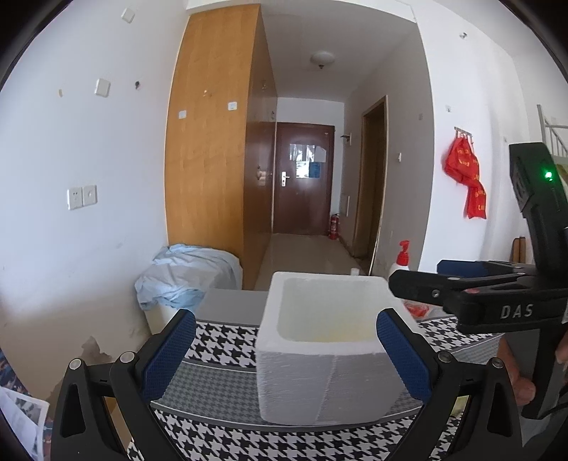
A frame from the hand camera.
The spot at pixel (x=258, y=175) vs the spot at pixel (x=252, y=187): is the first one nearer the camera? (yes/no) No.
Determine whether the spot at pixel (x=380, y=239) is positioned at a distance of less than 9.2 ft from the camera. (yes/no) Yes.
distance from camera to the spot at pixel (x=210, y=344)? Around 1.2 ft.
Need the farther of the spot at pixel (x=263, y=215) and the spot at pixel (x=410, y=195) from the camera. The spot at pixel (x=263, y=215).
